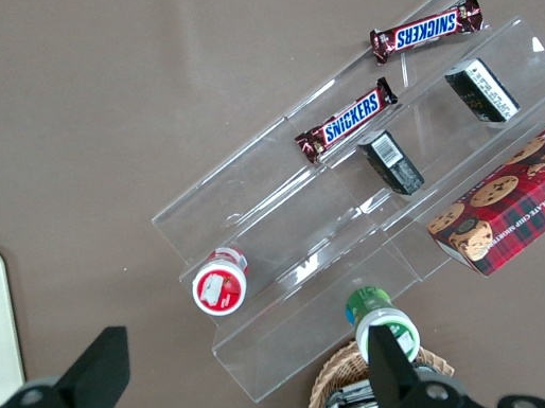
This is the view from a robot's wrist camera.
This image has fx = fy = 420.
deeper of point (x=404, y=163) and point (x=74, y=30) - Point (x=74, y=30).
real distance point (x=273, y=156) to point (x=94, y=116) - 0.249m.
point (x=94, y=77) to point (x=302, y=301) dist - 0.403m.
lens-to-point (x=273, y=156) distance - 0.580m.
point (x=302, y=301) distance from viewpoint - 0.511m.
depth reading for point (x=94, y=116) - 0.575m.
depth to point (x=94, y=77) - 0.568m.
